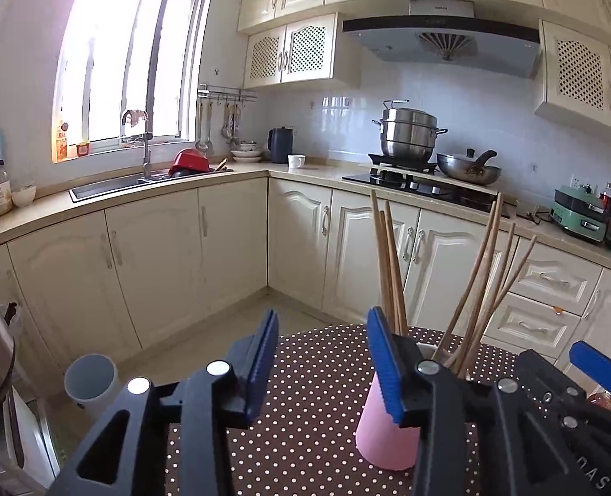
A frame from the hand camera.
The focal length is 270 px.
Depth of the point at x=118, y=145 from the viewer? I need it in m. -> 1.223
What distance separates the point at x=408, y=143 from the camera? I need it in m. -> 1.125
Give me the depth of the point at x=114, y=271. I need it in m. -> 0.874
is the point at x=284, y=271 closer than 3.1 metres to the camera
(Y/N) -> Y
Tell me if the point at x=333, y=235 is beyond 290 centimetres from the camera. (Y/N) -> N
